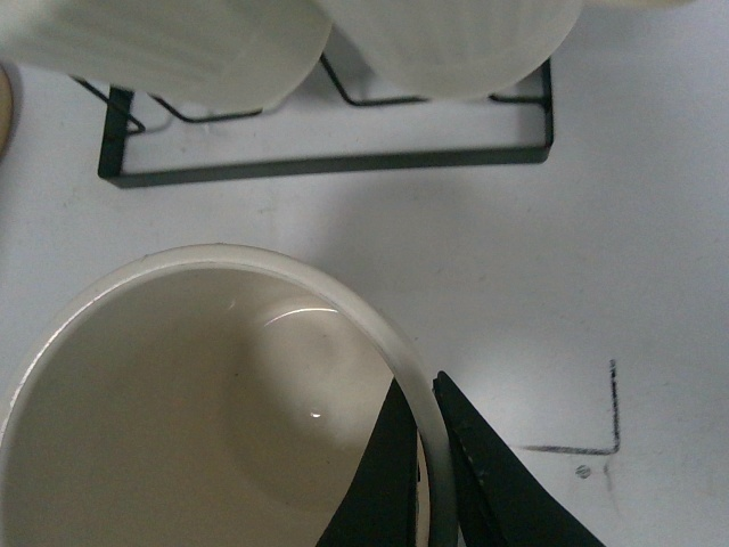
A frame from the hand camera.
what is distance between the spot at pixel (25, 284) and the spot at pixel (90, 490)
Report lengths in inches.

Roughly 8 inches.

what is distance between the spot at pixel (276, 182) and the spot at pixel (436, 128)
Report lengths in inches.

Roughly 3 inches.

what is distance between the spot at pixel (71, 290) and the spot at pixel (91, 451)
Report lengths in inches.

Roughly 7 inches.

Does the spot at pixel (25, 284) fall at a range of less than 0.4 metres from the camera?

Yes.

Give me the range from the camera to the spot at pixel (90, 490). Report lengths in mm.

The depth is 106 millimetres.

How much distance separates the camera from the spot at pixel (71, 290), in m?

About 0.24 metres from the camera.

